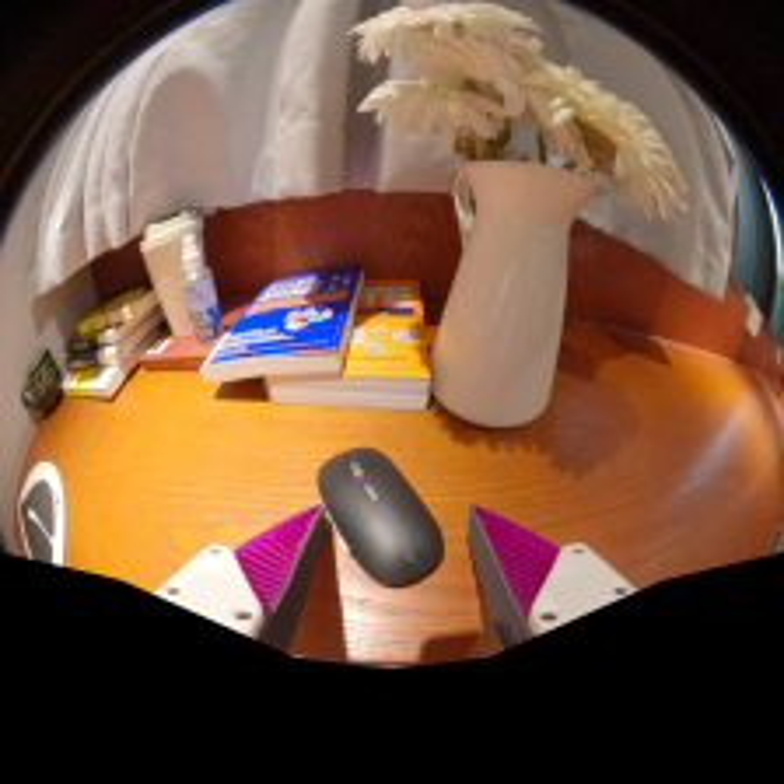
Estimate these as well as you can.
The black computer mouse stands 0.03 metres high.
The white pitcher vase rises 0.21 metres from the table.
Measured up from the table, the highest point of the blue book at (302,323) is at 0.06 metres.
